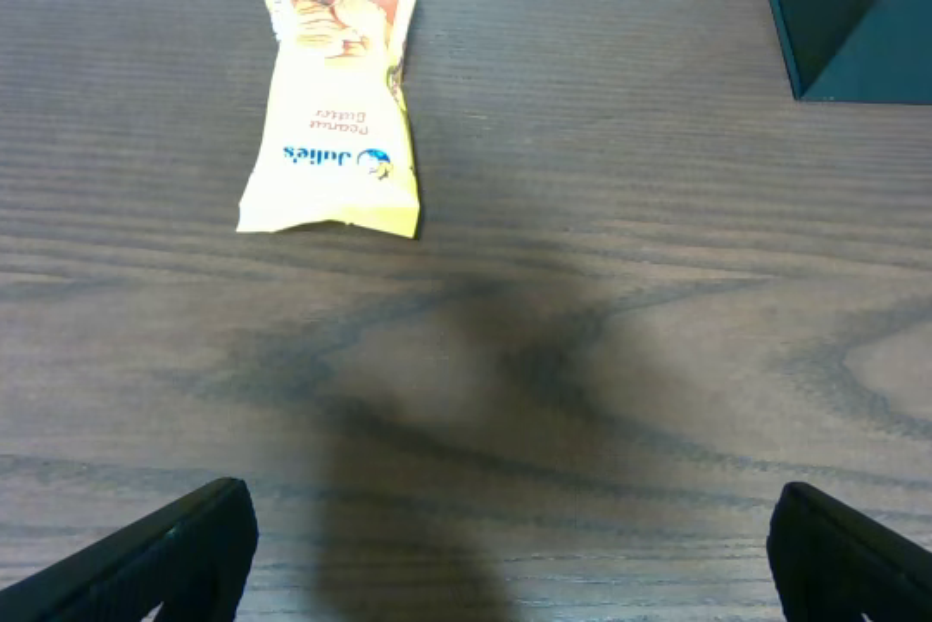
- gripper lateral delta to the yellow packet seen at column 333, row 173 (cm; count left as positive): 6
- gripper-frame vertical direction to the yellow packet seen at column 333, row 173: up
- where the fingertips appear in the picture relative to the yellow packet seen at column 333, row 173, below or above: below
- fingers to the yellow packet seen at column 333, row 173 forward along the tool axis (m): 0.14
